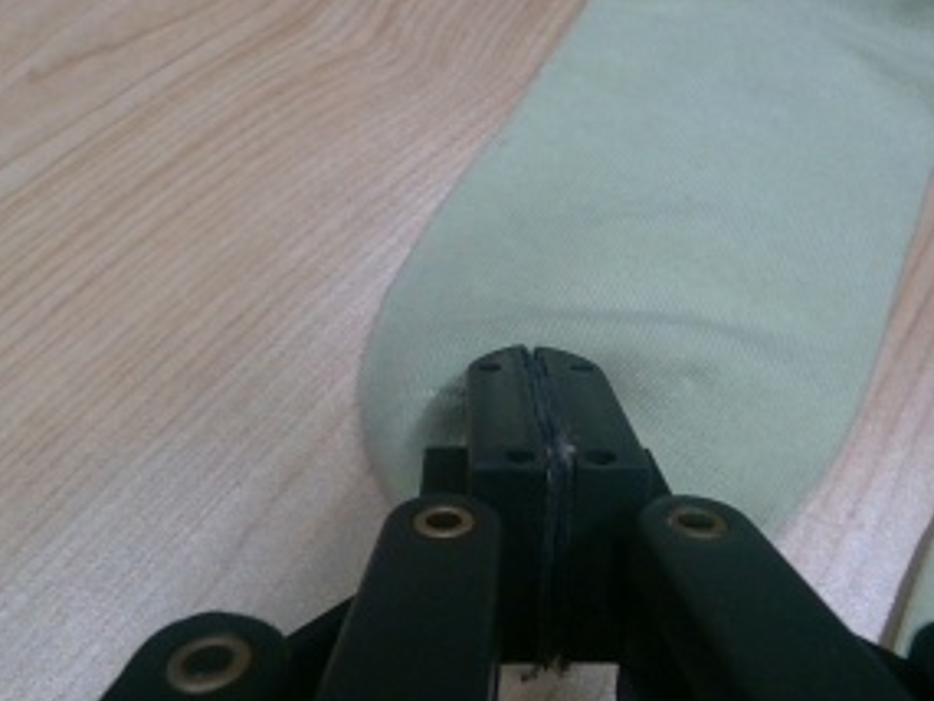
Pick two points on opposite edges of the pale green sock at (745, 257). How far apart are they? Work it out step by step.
Actual span ≈ 7.8 cm
Opposite edges: (495, 141), (882, 321)
Apparent span = √((882 − 495)² + (321 − 141)²) = 427 px
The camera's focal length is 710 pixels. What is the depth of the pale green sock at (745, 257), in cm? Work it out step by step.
Depth = focal length × actual span / apparent span = 710 × 7.8 / 427 = 13.0 cm
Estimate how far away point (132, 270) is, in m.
0.13
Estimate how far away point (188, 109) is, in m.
0.14
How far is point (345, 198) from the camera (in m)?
0.13
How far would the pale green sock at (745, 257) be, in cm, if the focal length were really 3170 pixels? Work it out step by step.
Depth = focal length × actual span / apparent span = 3170 × 7.8 / 427 = 57.9 cm
